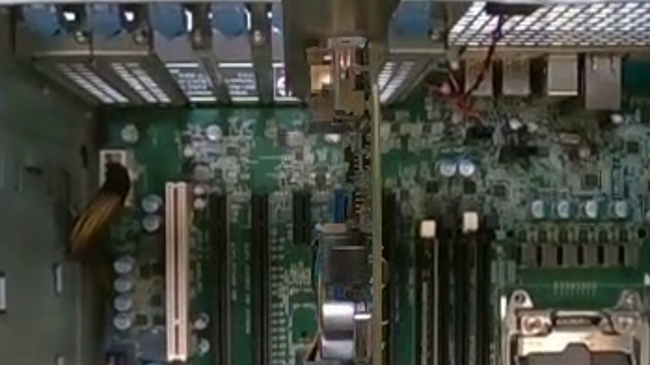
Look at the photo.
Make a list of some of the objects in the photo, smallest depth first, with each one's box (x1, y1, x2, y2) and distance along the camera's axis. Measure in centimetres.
- blue plastic clip: [88, 4, 125, 41], 23.9 cm
- blue plastic clip: [149, 4, 188, 39], 24.0 cm
- blue plastic clip: [212, 4, 248, 39], 24.1 cm
- blue plastic clip: [391, 0, 432, 37], 24.3 cm
- black RAM slot: [292, 190, 313, 246], 35.7 cm

